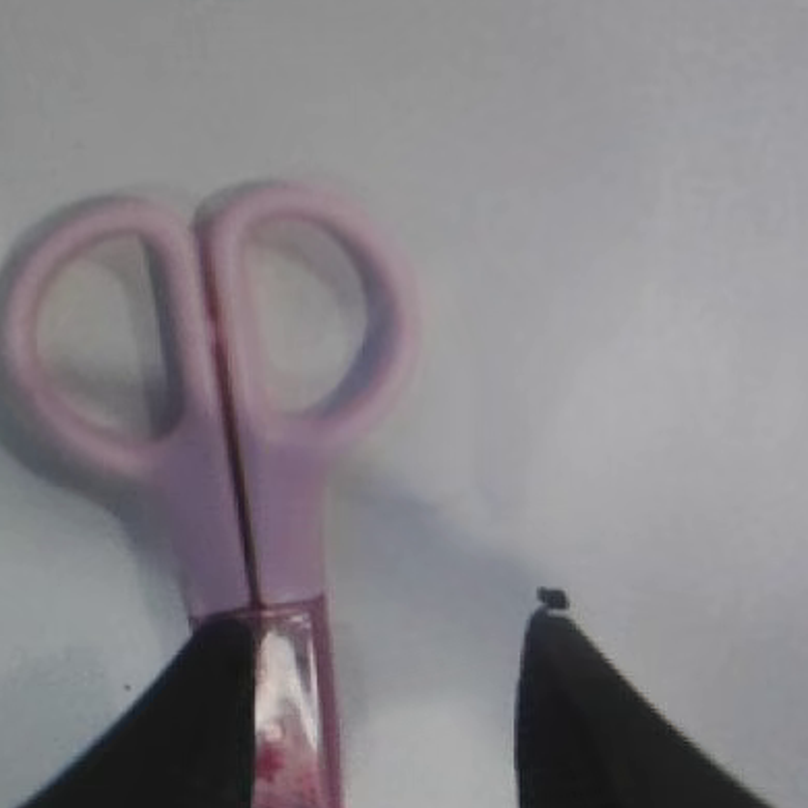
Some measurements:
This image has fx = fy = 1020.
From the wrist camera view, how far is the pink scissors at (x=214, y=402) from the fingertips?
4.4 cm
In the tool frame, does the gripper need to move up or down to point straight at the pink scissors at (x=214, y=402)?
up
